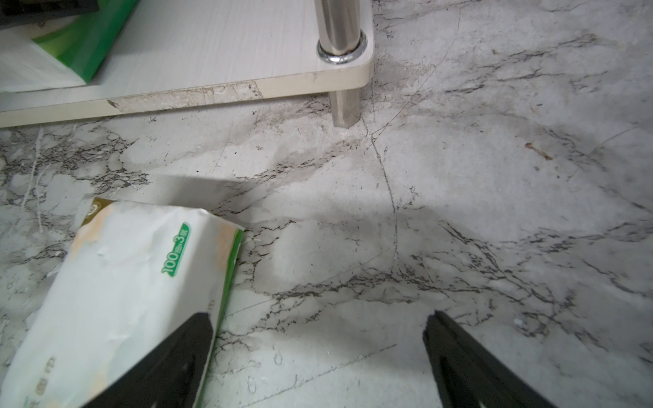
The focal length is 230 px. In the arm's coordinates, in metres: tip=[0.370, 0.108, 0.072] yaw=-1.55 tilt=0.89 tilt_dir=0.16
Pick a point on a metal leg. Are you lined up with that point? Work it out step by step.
Metal leg: at (338, 41)
Where the gripper would land if lowered vertically: (334, 320)
Gap right in the picture ≈ 0.013 m
Gap up in the picture ≈ 0.139 m
Picture right, in the arm's axes = (cos(yaw), sin(yaw)) = (cos(-1.55), sin(-1.55)) = (0.021, -1.000)
Picture up, in the arm's axes = (-sin(yaw), cos(yaw)) = (1.000, 0.021)
Move = gap right · picture right + gap up · picture up = 0.013 · (0.021, -1.000) + 0.139 · (1.000, 0.021) = (0.139, -0.010) m
New position = tip + move = (0.370, 0.108) + (0.139, -0.010) = (0.509, 0.098) m
Distance to move = √(0.139² + (-0.010)²) = 0.139 m
Lined up (within 0.02 m)? 0.139 ≥ 0.02, so no
